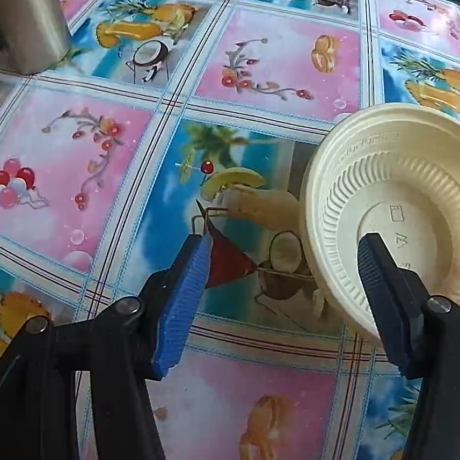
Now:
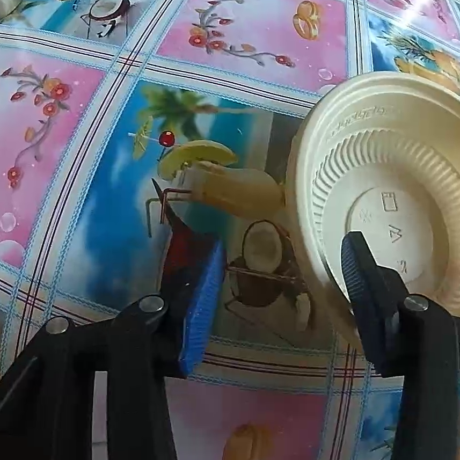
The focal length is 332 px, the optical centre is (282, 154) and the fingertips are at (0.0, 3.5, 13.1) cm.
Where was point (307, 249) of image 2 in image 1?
[314, 254]
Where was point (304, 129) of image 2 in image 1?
[316, 156]
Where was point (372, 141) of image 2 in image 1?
[380, 163]
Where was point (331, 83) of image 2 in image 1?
[346, 111]
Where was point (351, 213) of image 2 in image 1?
[362, 223]
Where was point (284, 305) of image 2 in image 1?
[302, 299]
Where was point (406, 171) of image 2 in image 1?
[412, 186]
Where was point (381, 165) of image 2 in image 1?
[390, 182]
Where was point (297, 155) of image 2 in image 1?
[304, 180]
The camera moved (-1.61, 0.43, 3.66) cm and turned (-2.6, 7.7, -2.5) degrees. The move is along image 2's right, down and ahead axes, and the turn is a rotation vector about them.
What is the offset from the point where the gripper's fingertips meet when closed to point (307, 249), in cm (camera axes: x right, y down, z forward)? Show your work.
In image 1: (314, 254)
Lens distortion: small
Without the rotation = (314, 254) rotated by (2.6, -7.7, 2.5) degrees = (265, 238)
Disparity in x = 265 - 307 = -42 px
Pixels from centre = 265 - 282 = -17 px
Depth = (focal length * move right - pixels from centre * move ahead) / disparity = (332 * (-1.61) - (-17) * 3.66) / (-42) = (-534.52 - (-62.22)) / (-42) = -472.3 / (-42) = 11.2 cm
Right of the camera = (x - centre x) * depth / focal length = (307 - 282) * 11.2 / 332 = 0.8 cm
Down from the camera = (y - centre y) * depth / focal length = (249 - 154) * 11.2 / 332 = 3.2 cm
From the fingertips = (right, down, depth) - fingertips = (0.8, 3.2, 11.2) - (0.0, 3.5, 13.1) = (0.8, -0.3, -1.9) cm
Between the fingers? yes
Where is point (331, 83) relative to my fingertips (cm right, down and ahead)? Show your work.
In image 1: (346, 111)
Lens distortion: small
Without the rotation = (346, 111) rotated by (2.6, -7.7, 2.5) degrees = (303, 98)
Disparity in x = 303 - 331 = -28 px
Pixels from centre = 303 - 282 = 21 px
Depth = (focal length * move right - pixels from centre * move ahead) / disparity = (332 * (-1.61) - 21 * 3.66) / (-28) = (-534.52 - 76.86) / (-28) = -611.38 / (-28) = 21.8 cm
Right of the camera ≈ 3.4 cm
Down from the camera ≈ -4.8 cm
From the fingertips = (right, down, depth) - fingertips = (3.4, -4.8, 21.8) - (0.0, 3.5, 13.1) = (3.4, -8.3, 8.7) cm
Between the fingers? no
